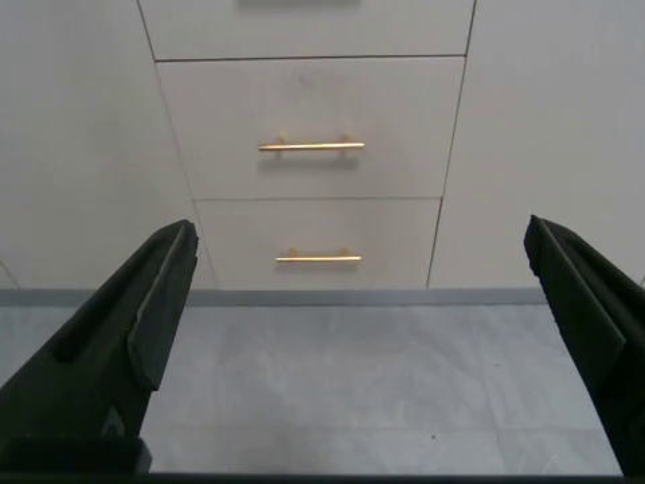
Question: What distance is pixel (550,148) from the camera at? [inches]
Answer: I'd estimate 27.4 in.

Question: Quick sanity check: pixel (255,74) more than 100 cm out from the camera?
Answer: no

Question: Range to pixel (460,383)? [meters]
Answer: It's about 0.802 m away.

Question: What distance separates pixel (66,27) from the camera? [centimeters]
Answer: Depth: 56.6 cm.

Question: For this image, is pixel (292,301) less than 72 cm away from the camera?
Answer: no

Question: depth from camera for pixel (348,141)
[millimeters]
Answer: I'd estimate 683 mm.

